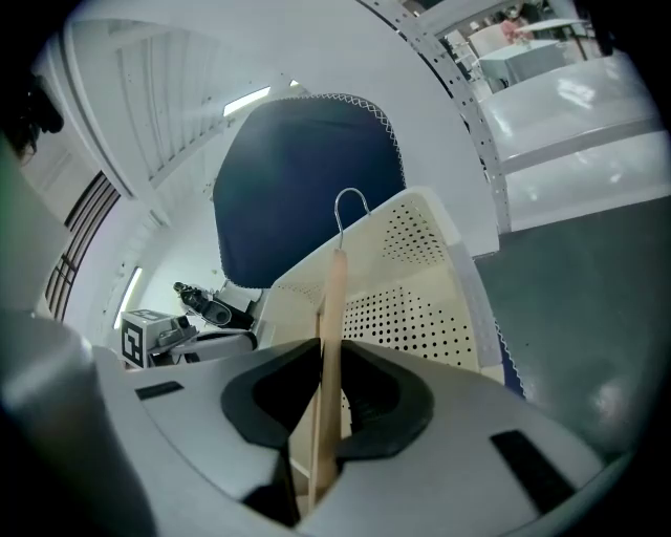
The camera sees the point at column 336, row 206 at a depth of 10 in.
The range from the camera to the point at column 363, row 192 is 10 in.
Measured from the camera, the point at column 368, row 261 is 10 in away.
The camera is separated from the point at column 429, row 349 by 7 in.
